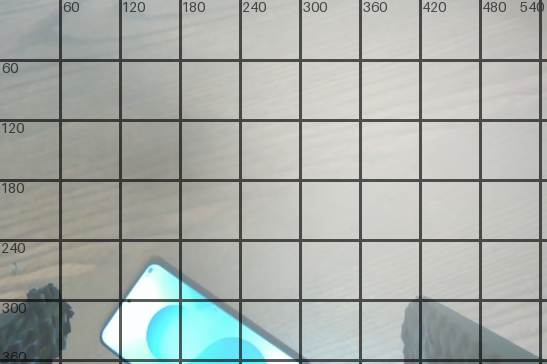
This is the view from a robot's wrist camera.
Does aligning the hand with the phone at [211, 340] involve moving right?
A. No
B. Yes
A
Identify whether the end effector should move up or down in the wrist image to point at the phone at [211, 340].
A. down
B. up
A
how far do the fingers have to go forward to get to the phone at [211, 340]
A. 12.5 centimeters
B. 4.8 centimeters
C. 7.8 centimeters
A
